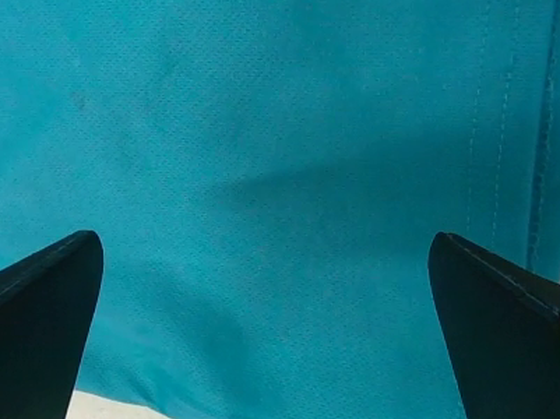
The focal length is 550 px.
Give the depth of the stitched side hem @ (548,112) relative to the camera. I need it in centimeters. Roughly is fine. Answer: 15 centimeters
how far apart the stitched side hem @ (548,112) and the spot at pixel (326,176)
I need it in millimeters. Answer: 65 millimeters
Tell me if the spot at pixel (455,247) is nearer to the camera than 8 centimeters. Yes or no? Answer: no
